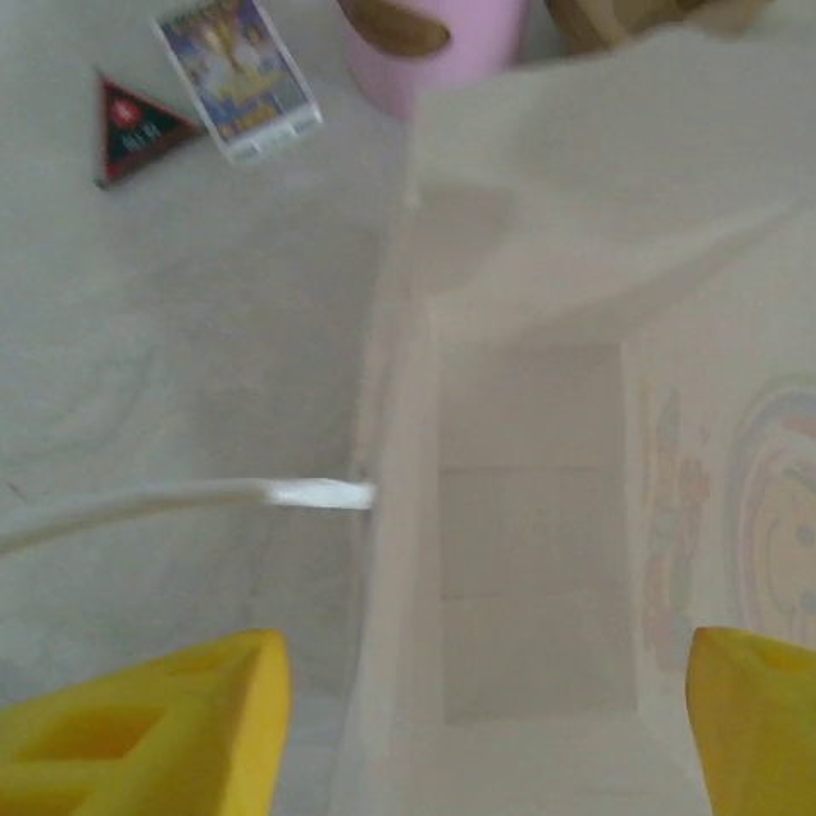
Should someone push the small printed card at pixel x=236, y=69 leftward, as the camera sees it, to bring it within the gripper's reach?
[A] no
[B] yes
[A]
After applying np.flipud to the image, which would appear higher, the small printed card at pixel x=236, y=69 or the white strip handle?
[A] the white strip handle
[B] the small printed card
[A]
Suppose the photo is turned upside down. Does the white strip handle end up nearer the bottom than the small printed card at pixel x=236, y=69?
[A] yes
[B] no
[B]
